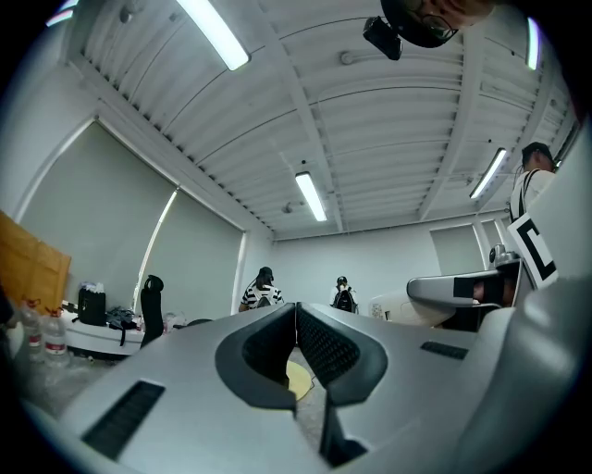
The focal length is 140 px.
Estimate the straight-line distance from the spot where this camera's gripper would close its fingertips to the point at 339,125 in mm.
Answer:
2472

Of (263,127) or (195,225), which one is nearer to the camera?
(263,127)

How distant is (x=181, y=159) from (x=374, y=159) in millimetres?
3752

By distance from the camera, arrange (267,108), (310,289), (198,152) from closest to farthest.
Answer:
1. (267,108)
2. (198,152)
3. (310,289)

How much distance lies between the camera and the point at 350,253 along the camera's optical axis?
166.85 inches

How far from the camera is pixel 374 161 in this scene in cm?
225.8

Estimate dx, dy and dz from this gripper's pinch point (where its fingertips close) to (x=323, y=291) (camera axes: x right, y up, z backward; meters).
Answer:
(0.704, -1.584, -4.027)

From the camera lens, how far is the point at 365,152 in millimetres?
2111

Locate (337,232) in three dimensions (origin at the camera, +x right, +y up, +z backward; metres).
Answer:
(1.171, 0.169, -4.348)

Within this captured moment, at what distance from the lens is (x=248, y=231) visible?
13.844ft

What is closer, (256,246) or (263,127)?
(263,127)

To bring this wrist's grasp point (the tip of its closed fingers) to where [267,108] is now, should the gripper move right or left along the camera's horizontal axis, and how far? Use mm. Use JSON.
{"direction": "left", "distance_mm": 470}

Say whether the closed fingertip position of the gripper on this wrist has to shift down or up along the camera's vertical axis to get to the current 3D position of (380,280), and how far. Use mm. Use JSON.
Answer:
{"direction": "down", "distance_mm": 1186}

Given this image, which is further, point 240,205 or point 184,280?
point 240,205

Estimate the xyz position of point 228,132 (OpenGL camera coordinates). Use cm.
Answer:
(-118.2, 175.1, -185.6)

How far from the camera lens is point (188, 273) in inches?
98.70

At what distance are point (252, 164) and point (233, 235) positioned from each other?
2.188 meters

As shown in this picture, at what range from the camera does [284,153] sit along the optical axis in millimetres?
2253

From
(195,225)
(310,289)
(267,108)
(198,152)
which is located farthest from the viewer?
(310,289)

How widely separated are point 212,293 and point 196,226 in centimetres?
166.4

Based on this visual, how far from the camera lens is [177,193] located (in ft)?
7.651

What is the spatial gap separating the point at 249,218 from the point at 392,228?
4469mm

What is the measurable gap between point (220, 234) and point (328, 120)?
11.424ft

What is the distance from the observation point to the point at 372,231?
13.724 feet

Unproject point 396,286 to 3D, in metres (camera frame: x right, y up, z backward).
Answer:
(2.741, -1.382, -3.427)

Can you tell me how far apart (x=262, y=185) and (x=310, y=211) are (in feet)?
4.917

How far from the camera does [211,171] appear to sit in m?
2.604
